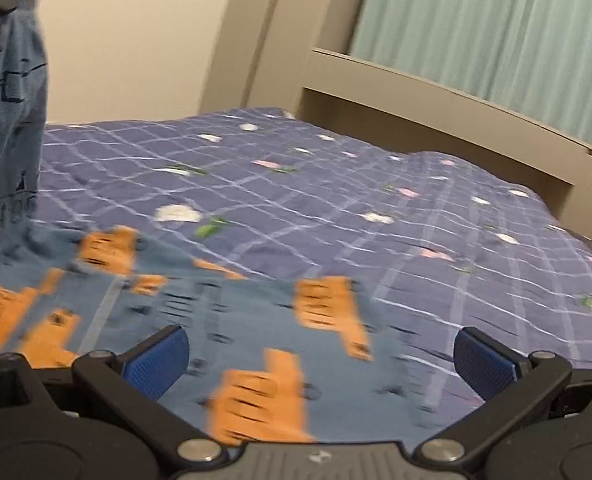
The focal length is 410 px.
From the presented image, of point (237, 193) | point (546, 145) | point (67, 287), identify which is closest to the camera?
point (67, 287)

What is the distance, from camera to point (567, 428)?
0.054 m

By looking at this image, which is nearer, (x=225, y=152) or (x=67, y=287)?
(x=67, y=287)

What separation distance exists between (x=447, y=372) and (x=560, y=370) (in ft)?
0.612

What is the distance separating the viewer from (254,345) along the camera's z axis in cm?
21.7

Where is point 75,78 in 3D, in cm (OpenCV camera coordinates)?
(-84.6, -60.1, 132.7)

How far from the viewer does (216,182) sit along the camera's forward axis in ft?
1.755

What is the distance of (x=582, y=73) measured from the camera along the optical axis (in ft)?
5.677

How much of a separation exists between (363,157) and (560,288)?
0.690 metres

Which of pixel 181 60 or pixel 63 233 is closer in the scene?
pixel 63 233

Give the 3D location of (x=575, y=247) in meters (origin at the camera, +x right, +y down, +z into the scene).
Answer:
(0.500, 0.017, 0.624)

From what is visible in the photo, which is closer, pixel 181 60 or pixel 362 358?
pixel 362 358

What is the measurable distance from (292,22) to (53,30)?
1129mm

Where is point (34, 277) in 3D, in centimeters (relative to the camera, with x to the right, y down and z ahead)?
(-17.1, 2.5, 23.1)

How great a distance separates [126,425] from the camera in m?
0.064

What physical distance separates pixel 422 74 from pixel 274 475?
235.6cm

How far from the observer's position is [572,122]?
5.993 feet

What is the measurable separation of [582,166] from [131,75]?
2.020 m

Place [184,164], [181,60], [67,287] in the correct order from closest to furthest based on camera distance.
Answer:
[67,287], [184,164], [181,60]

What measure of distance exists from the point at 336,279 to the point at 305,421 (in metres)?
0.135

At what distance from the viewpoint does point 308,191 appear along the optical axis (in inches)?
23.96

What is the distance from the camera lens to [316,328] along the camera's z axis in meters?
0.251

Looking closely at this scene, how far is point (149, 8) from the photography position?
149.2 centimetres
